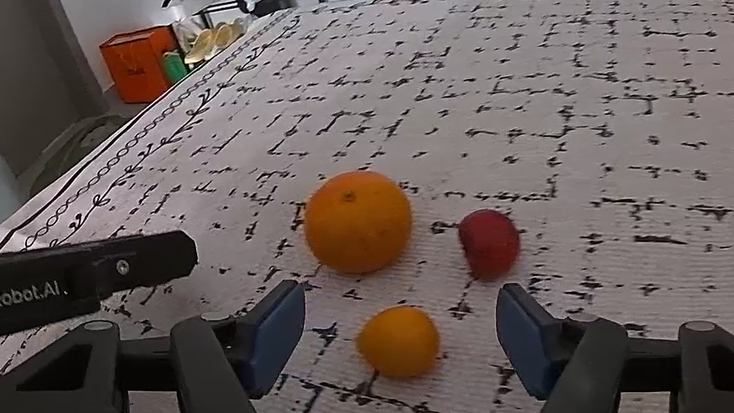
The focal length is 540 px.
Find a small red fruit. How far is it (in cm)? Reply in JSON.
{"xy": [489, 239], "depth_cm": 19.0}
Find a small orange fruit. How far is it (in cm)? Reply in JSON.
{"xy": [397, 340], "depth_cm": 16.4}
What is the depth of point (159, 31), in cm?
209.8
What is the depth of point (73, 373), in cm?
7.3
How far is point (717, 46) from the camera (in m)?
0.29
